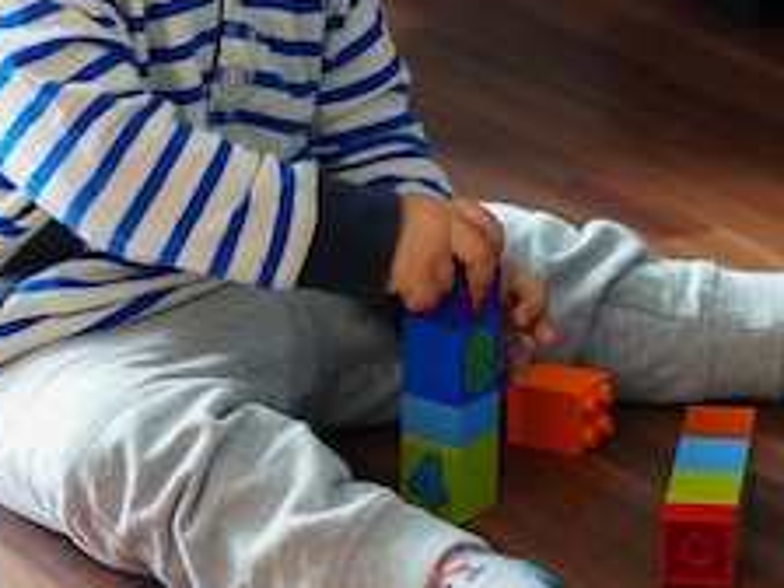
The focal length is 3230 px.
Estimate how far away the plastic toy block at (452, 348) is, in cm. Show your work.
Edge pixels: (448, 304), (448, 406)
Physical size ≈ 4.8 cm
Apparent size = 406 − 304 = 102 px
Distance from the camera = focal length × physical size ÷ apparent size = 3230 × 4.8 ÷ 102 = 152.0 cm
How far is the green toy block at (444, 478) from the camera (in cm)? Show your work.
Edge pixels: (400, 478), (499, 478)
Physical size ≈ 4.7 cm
Apparent size = 499 − 400 = 99 px
Distance from the camera = focal length × physical size ÷ apparent size = 3230 × 4.7 ÷ 99 = 153.3 cm
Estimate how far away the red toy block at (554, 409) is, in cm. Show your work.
Edge pixels: (506, 409), (613, 409)
Physical size ≈ 5.4 cm
Apparent size = 613 − 506 = 107 px
Distance from the camera = focal length × physical size ÷ apparent size = 3230 × 5.4 ÷ 107 = 163.0 cm
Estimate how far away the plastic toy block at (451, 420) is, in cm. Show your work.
Edge pixels: (400, 421), (500, 419)
Physical size ≈ 4.7 cm
Apparent size = √((500 − 400)² + (421 − 419)²) = 100 px
Distance from the camera = focal length × physical size ÷ apparent size = 3230 × 4.7 ÷ 100 = 151.8 cm
